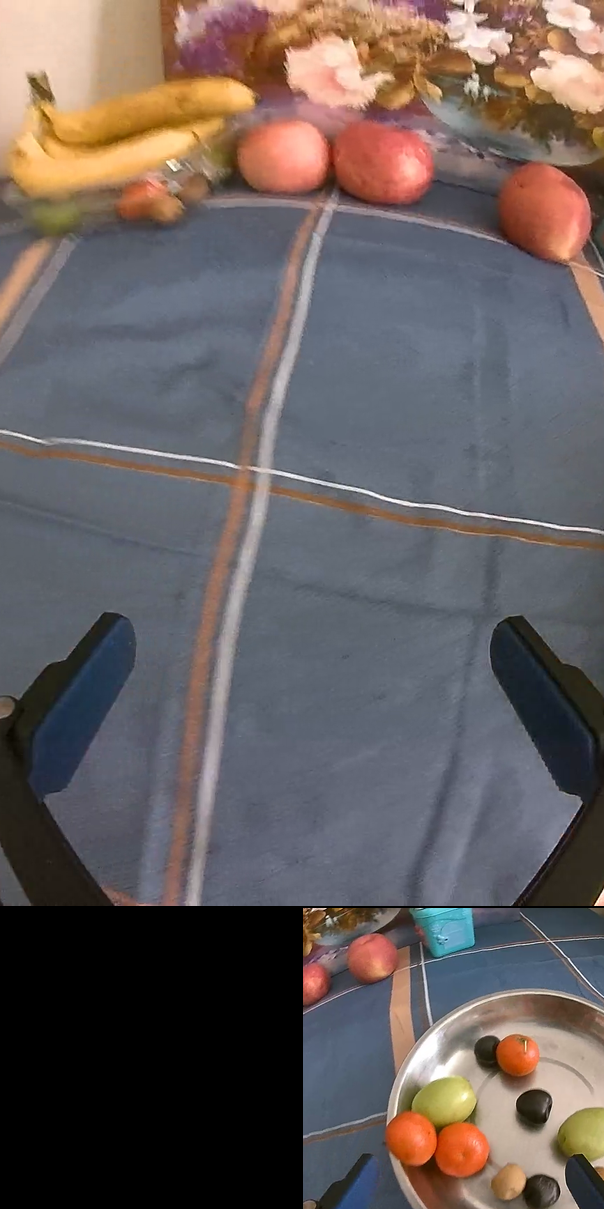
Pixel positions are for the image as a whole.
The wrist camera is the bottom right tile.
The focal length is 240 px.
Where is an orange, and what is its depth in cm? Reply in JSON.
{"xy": [410, 1138], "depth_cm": 14.4}
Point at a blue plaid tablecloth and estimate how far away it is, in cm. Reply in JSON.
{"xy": [324, 1072], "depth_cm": 24.5}
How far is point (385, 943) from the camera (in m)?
0.274
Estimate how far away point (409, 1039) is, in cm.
24.0
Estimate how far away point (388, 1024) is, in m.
0.252
